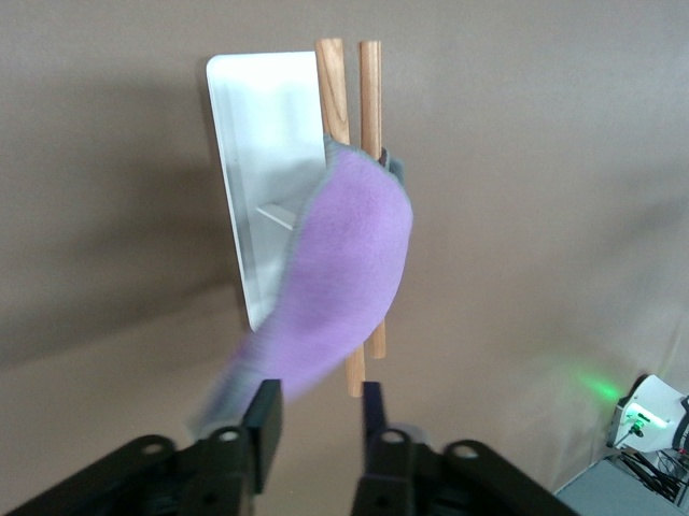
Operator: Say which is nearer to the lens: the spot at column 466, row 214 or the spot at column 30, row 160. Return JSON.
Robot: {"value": "spot at column 30, row 160"}
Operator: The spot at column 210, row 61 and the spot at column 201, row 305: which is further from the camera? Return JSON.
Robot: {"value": "spot at column 201, row 305"}
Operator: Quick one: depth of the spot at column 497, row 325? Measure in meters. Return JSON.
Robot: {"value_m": 0.627}
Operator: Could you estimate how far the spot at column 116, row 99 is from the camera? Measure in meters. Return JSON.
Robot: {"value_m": 0.283}
